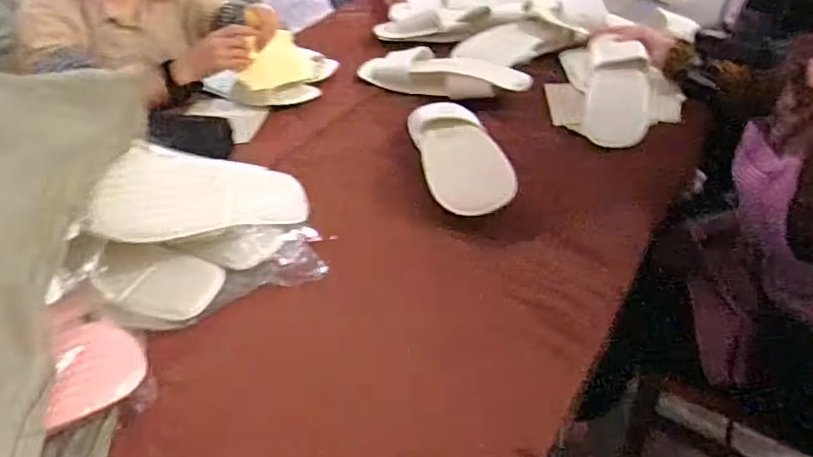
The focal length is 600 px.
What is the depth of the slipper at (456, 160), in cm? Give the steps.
Opposite edges: (441, 102), (481, 216)
Physical size parallel to the image plane ≈ 18.7 cm
Apparent size = sqrt((481 - 441)^2 + (216 - 102)^2) = 121 px
Depth = focal length * physical size / apparent size = 600 * 18.7 / 121 = 92.7 cm
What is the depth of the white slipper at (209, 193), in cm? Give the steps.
Opposite edges: (91, 200), (308, 200)
Physical size parallel to the image plane ≈ 28.6 cm
Apparent size = 308 - 91 = 217 px
Depth = focal length * physical size / apparent size = 600 * 28.6 / 217 = 79.1 cm
